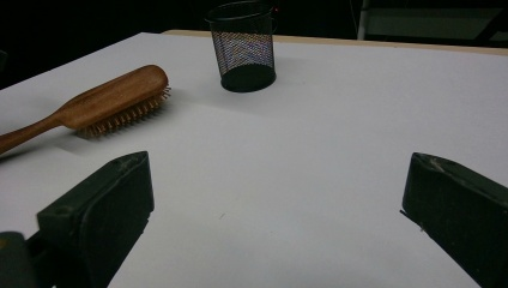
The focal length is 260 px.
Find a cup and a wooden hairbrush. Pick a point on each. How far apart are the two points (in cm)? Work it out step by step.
Cup: pixel (239, 21), depth ≈ 30.0 cm
Wooden hairbrush: pixel (115, 103), depth ≈ 29.7 cm
Offset in the image plane ≈ 17.1 cm
Depth offset = 30.0 - 29.7 = 0.3 cm
Total distance = √(offset in the image plane² + depth offset²) = √(17.1² + 0.3²) = 17.1 cm
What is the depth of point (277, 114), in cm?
30.9
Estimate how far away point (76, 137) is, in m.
0.320
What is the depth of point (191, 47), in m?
0.535
